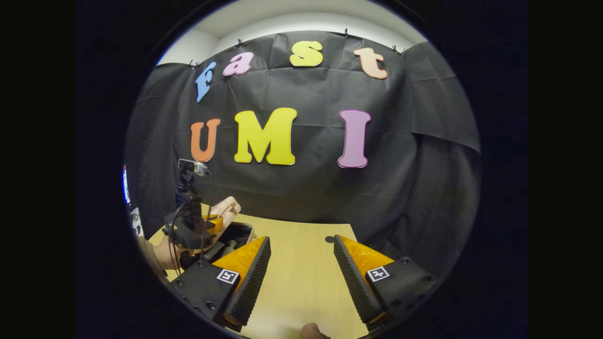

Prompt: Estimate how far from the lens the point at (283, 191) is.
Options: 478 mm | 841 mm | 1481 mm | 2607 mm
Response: 841 mm

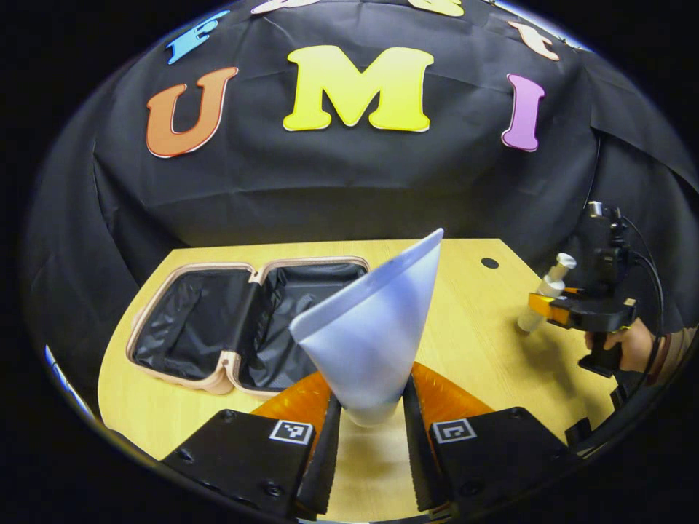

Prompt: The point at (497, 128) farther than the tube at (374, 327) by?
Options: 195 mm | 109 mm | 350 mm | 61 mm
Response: 350 mm

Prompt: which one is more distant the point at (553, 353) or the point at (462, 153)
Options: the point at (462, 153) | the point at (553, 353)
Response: the point at (462, 153)

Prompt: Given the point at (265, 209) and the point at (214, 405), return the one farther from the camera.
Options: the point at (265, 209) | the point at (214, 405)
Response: the point at (265, 209)

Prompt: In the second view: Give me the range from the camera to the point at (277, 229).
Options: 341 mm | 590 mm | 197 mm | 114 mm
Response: 590 mm

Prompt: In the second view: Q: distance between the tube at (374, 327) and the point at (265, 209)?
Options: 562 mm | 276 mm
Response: 562 mm

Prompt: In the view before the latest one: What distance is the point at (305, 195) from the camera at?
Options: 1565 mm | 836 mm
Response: 836 mm

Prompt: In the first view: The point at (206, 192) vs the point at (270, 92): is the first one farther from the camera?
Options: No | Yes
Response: Yes

